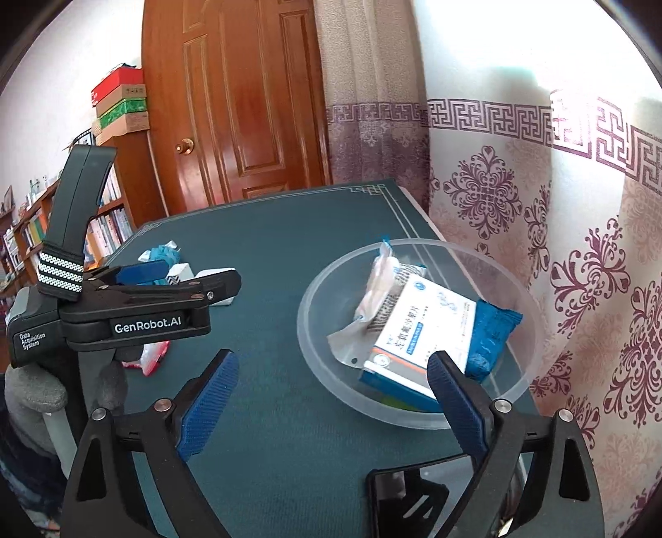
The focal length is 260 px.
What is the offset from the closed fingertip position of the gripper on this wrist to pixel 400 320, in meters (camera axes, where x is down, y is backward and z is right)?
(-0.009, -0.042, 0.046)

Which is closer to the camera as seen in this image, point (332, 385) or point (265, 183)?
point (332, 385)

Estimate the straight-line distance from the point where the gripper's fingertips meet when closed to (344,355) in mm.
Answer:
86

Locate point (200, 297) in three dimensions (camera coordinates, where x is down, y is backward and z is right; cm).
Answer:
(0.9, -11.4, -6.5)

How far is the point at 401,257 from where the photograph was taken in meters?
0.295

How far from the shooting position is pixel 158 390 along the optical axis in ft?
0.638

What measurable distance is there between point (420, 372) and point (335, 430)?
7.6 cm

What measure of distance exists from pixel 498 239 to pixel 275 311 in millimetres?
342

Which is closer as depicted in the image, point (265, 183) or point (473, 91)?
point (473, 91)

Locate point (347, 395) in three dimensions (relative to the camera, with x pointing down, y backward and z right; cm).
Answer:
(7.4, -15.1, 1.0)

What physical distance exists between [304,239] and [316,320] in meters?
0.206

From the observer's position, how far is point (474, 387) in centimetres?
7.7

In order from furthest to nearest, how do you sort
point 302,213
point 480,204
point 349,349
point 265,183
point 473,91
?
point 265,183
point 302,213
point 480,204
point 473,91
point 349,349

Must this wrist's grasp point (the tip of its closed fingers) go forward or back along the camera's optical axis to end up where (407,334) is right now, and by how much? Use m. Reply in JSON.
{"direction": "forward", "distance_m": 0.034}

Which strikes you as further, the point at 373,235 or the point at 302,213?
the point at 302,213

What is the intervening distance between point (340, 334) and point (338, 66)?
0.590 metres

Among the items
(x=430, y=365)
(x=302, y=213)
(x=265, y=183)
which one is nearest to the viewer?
(x=430, y=365)

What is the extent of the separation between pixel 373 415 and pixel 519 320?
0.550ft

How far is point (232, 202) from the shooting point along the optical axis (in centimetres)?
62.8

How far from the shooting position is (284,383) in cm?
20.1

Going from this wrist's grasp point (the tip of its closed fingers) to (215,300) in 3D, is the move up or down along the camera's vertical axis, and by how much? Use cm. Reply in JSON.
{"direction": "up", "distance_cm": 2.4}

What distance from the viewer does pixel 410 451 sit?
0.462ft

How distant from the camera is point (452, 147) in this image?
31.3 cm

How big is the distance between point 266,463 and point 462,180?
1.373ft

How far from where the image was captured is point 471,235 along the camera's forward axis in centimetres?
37.0

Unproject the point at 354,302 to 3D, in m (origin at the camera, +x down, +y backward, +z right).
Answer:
(0.024, -0.270, 0.023)

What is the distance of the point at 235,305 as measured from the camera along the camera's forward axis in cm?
29.2
